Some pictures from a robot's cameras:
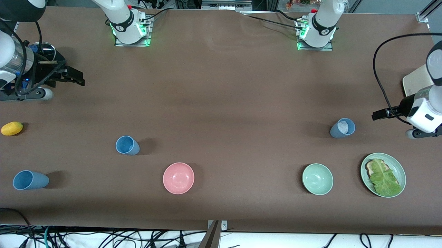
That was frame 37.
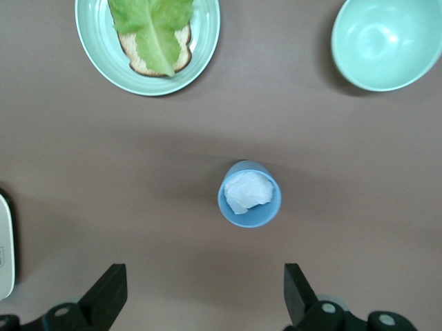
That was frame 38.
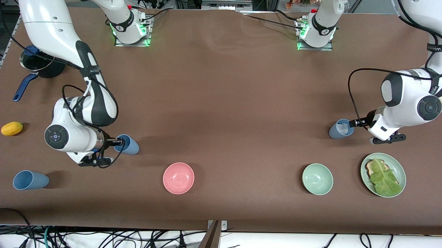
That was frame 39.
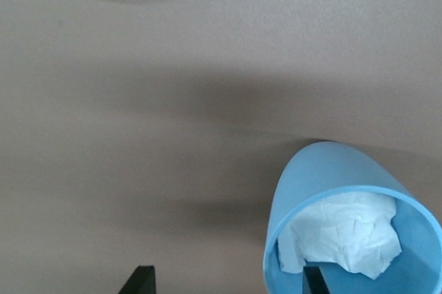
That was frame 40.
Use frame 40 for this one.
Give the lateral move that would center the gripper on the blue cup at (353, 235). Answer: 6.3 cm right
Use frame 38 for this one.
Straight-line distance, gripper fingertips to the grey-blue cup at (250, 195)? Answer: 22.4 cm
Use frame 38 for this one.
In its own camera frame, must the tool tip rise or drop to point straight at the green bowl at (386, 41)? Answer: up
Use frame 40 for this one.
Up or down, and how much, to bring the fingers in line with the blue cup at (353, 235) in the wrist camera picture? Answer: 1.2 cm up
